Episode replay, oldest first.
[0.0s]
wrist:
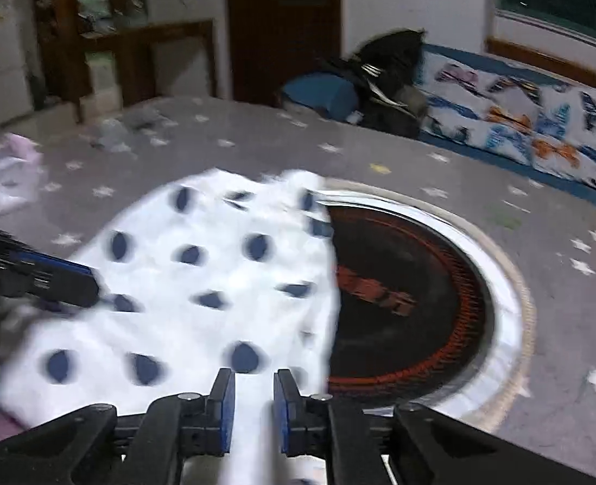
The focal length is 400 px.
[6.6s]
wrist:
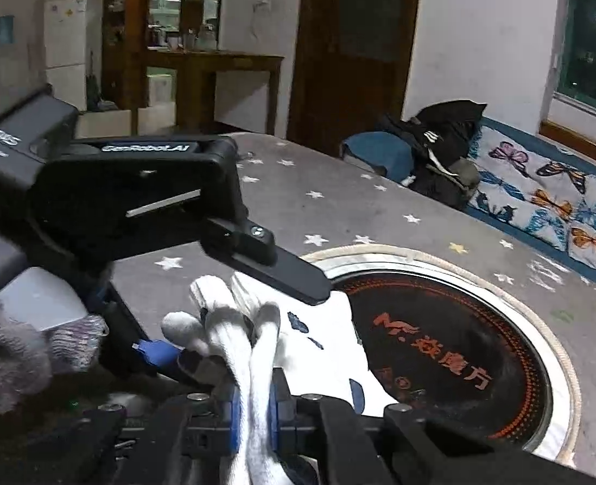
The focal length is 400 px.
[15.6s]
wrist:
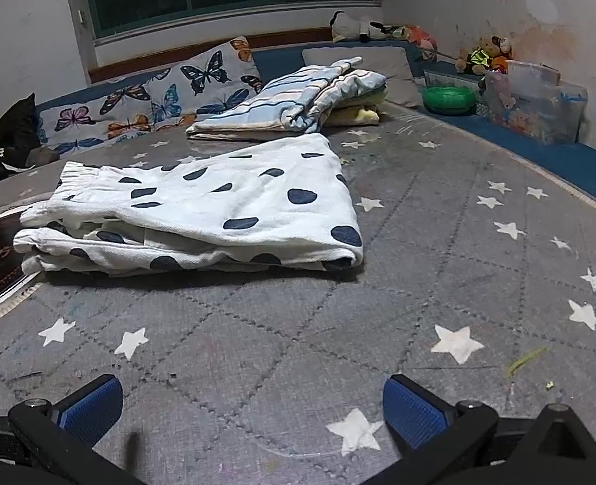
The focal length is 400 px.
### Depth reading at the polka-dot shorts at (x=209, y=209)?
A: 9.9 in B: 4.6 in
A

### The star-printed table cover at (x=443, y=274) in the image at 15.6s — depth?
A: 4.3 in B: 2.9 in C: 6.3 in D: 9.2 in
D

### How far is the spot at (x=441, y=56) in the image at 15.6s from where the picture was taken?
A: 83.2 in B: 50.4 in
A

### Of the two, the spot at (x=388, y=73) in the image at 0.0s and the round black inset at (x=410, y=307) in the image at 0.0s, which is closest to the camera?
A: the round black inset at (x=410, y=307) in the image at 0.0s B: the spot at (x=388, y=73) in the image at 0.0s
A

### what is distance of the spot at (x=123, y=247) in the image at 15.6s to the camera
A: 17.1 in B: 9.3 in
B

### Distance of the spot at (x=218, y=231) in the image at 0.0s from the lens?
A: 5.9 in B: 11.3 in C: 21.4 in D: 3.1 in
B

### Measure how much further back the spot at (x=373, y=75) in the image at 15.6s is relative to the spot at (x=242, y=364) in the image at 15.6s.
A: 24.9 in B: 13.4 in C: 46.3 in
B

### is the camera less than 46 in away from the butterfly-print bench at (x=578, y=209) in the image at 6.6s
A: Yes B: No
B

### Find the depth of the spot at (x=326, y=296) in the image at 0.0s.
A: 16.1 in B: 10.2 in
B

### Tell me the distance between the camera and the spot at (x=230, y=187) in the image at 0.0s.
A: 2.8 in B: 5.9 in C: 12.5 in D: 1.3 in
C

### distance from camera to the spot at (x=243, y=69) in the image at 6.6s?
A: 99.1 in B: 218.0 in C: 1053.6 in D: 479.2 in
A

